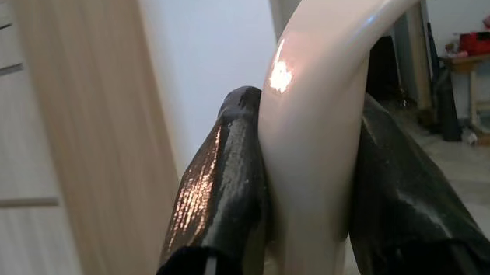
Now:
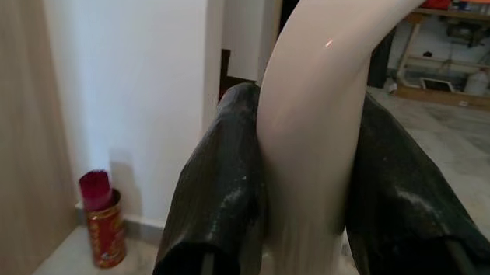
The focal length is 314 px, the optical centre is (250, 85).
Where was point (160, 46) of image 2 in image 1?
hidden
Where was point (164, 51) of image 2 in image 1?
hidden
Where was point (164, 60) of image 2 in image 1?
hidden
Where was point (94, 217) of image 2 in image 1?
out of view
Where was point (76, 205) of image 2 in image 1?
out of view
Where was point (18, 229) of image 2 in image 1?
out of view
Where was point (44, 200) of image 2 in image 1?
out of view
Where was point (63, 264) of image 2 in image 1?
out of view
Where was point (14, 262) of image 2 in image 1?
out of view
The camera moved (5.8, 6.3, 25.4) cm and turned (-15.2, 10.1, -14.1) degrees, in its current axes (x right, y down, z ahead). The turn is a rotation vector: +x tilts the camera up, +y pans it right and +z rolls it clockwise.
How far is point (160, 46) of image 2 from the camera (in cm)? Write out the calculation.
Same point in image 1: hidden, so can't triangulate
Depth by eye ≈ 76.5 cm
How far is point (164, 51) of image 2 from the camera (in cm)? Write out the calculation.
Same point in image 1: hidden, so can't triangulate
Depth by eye ≈ 76.7 cm
